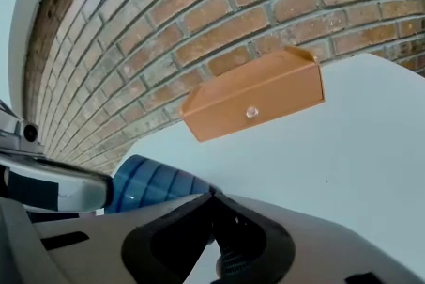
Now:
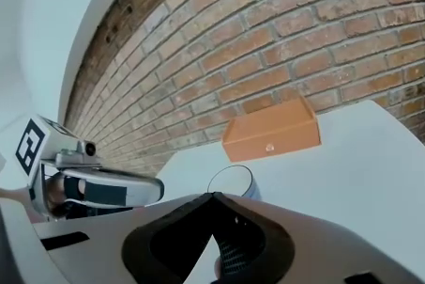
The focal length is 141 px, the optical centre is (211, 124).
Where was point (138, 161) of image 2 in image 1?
[100, 158]
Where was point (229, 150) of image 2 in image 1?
[193, 124]
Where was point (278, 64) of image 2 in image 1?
[252, 5]
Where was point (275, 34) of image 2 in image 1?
out of view
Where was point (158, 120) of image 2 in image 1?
[108, 103]
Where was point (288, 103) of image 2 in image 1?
[270, 56]
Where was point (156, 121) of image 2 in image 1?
[106, 105]
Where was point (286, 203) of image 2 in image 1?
[296, 197]
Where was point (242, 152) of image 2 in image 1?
[212, 125]
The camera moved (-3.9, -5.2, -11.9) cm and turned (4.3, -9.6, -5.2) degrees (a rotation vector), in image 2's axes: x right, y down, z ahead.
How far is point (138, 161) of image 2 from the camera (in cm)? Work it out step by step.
In image 1: (100, 158)
Lens distortion: too large to triangulate
Depth by eye ≈ 89.9 cm
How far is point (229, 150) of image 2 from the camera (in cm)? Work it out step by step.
In image 1: (193, 124)
Lens distortion: small
Corrected for the turn = (193, 124) rotated by (-4.3, 9.6, 5.2) degrees = (216, 134)
Disparity in y = 134 − 150 = -16 px
Pixels from centre = 134 − 124 = 10 px
Depth = (focal length × move down − pixels from centre × move ahead) / disparity = (141 × (-5.2) − 10 × (-11.9)) / (-16) = (-733.2 − (-119)) / (-16) = -614.2 / (-16) = 38.4 cm
